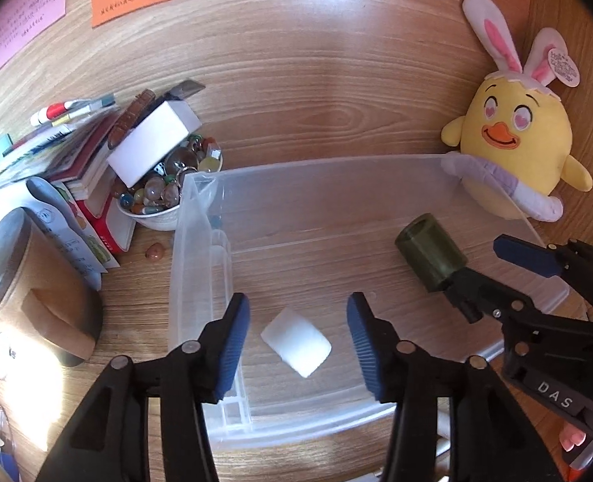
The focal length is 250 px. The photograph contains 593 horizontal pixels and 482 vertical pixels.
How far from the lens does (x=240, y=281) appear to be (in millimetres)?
197

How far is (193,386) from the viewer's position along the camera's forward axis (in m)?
0.06

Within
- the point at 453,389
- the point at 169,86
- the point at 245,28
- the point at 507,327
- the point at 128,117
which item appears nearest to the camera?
the point at 453,389

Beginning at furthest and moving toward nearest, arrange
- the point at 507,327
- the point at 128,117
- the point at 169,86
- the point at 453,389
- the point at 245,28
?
the point at 169,86 > the point at 245,28 > the point at 128,117 > the point at 507,327 > the point at 453,389

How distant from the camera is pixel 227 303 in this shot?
181 millimetres

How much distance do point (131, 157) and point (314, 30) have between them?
19.9 centimetres

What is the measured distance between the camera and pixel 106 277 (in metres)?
0.20

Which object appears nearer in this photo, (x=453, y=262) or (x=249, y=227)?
(x=453, y=262)

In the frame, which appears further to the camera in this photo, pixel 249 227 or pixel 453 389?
pixel 249 227

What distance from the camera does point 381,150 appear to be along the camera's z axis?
0.30 meters

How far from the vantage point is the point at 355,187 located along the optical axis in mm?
196

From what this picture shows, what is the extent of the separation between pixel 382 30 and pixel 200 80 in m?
0.19

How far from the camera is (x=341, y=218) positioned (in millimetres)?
220

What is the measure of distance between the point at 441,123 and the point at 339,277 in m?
0.26

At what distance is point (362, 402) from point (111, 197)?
0.859 ft

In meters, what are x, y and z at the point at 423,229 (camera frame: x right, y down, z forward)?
(0.095, -0.008, 0.173)

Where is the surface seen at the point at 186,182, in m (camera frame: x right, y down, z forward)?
(-0.075, -0.039, 0.155)

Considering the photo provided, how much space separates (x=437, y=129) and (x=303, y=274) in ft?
0.89

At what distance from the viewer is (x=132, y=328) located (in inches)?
6.60

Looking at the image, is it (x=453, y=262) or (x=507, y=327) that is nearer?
(x=507, y=327)

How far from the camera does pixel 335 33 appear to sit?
179mm

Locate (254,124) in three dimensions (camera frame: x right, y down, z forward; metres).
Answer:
(-0.044, -0.123, 0.243)

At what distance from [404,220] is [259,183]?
5.79 inches
